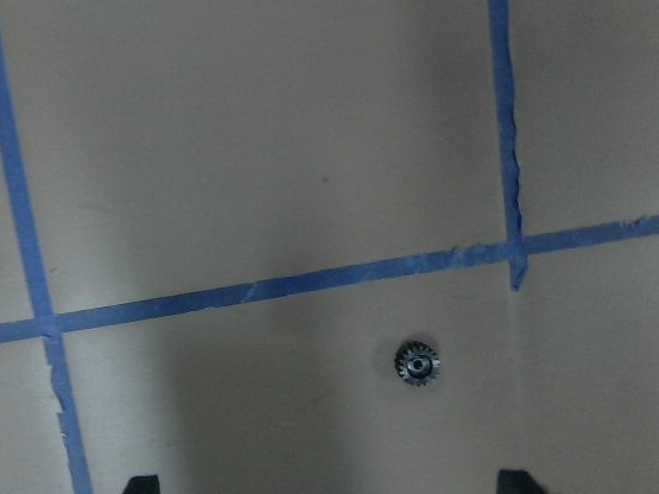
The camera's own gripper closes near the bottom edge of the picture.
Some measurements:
If I wanted my jaws lined up with the small dark bearing gear located at x=417, y=362, how far would I slide sideways?
1. 5.7cm left 2. 5.7cm right
2.

How far back from the lens is the small dark bearing gear located at x=417, y=362?
1. 57.4cm 2. 20.2cm 3. 40.5cm 4. 28.6cm
4.

wrist cam: the small dark bearing gear located at x=417, y=362 above or below the jaws' center line, how far
0.4cm up

